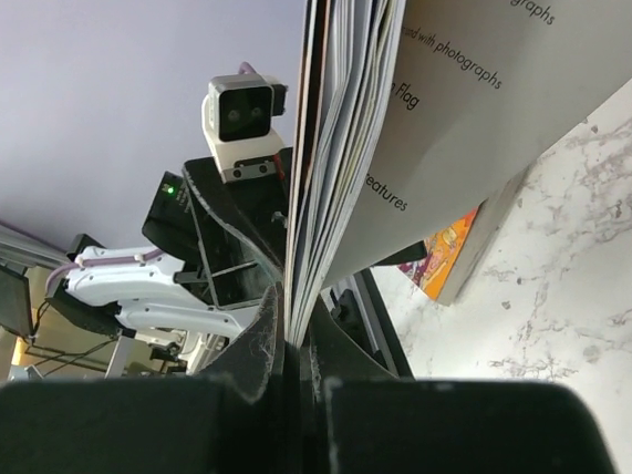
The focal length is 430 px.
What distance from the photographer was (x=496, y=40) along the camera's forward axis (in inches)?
4.94

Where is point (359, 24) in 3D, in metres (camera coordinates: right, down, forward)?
(0.009, -0.044, 0.089)

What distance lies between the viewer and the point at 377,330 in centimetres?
59.7

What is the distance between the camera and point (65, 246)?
2.736ft

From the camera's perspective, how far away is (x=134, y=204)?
80.9 cm

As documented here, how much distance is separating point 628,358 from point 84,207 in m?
0.830

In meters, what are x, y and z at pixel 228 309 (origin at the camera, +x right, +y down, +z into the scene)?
(-0.057, 0.047, 0.281)

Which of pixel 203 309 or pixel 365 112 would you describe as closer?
pixel 365 112

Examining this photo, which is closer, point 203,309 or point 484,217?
point 484,217

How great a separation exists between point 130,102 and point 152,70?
6.8 cm

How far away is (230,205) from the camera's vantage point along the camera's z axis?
0.271 m

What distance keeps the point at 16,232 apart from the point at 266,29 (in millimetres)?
603

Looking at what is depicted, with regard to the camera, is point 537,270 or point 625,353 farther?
point 537,270

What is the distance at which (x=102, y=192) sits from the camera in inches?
31.01

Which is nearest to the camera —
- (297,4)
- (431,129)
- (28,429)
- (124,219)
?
(28,429)

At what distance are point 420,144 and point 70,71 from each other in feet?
2.415

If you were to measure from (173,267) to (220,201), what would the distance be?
0.678 feet

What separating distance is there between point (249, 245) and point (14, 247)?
0.764 metres

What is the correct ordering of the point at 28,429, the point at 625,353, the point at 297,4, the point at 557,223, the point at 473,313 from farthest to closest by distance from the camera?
the point at 297,4
the point at 473,313
the point at 557,223
the point at 625,353
the point at 28,429

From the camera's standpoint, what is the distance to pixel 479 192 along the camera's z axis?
138 mm

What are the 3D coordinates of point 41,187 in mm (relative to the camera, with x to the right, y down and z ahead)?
(-501, -90, 766)

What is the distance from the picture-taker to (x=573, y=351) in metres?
0.333

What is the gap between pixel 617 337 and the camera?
309mm
